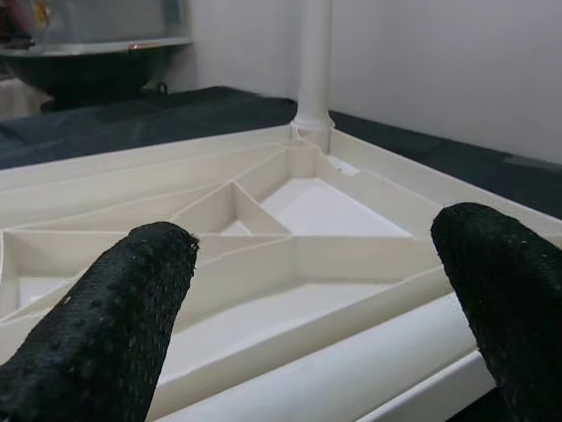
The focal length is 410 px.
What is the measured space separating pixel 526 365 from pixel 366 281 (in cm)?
17.5

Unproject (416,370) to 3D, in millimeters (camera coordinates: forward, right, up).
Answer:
(154, 52, -61)

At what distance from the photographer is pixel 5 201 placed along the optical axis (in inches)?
11.73

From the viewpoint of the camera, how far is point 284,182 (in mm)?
394

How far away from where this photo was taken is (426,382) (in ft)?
0.501

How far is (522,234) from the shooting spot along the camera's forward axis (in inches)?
2.97

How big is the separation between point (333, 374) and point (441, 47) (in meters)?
0.519

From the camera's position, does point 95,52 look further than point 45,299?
Yes

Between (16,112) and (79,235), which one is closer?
(79,235)

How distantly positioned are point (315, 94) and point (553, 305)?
399 mm

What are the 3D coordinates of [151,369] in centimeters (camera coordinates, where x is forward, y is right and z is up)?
(7.6, -2.4, -2.9)

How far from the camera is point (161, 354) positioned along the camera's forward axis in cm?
8.2

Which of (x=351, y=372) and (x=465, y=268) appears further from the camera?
(x=351, y=372)

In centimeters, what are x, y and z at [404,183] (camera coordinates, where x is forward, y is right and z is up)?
(34.9, 10.8, 2.5)

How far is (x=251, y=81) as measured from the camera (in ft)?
2.671

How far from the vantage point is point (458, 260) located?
0.090 metres

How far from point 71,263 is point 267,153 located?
201 millimetres

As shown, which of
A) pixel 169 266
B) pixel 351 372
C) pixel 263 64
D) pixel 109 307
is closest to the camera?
pixel 109 307

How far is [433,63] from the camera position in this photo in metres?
0.548

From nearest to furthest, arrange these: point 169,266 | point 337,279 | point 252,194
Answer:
point 169,266 < point 337,279 < point 252,194

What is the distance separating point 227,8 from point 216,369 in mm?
806

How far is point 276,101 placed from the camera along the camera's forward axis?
738 millimetres

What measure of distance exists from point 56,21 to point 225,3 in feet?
1.122
